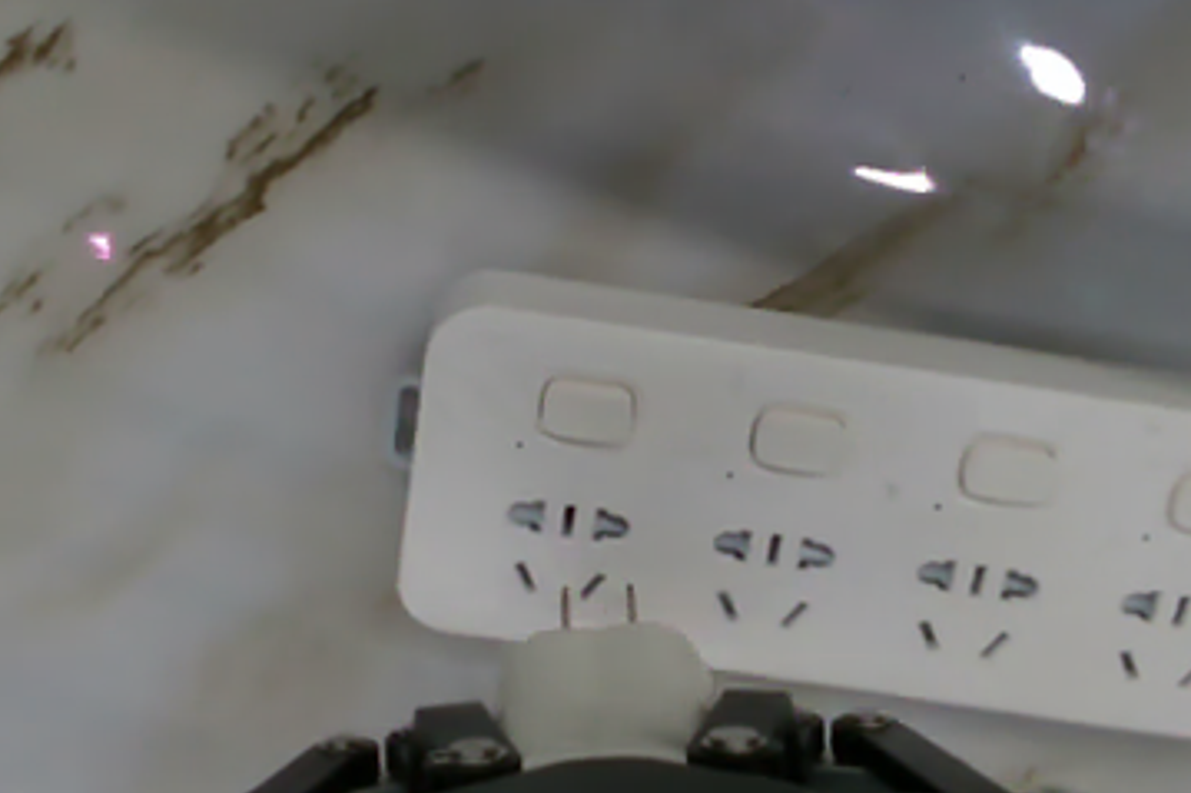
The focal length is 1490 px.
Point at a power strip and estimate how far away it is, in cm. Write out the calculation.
Location: (920, 515)
Opposite edges: (906, 694), (956, 342)
Size in the image = sqrt((956 - 906)^2 + (694 - 342)^2) = 356 px
Physical size ≈ 7.6 cm
Distance = focal length * physical size / size in the image = 1490 * 7.6 / 356 = 31.8 cm
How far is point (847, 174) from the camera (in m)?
0.31
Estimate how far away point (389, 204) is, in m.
0.31
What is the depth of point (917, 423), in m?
0.29
